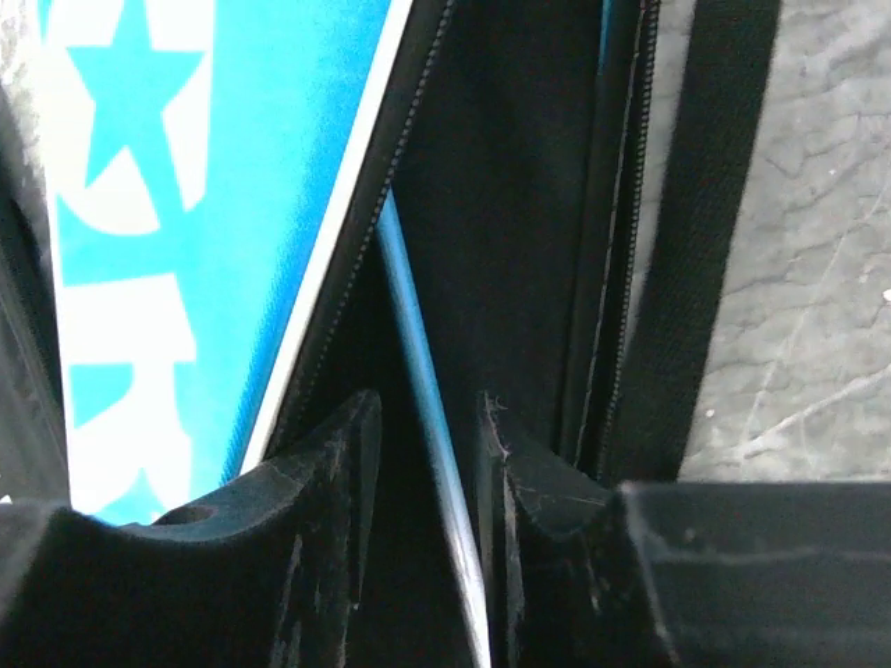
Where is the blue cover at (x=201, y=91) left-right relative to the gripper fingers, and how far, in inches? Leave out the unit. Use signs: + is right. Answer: -1.7
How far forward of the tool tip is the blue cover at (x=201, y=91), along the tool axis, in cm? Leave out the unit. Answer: 2.6
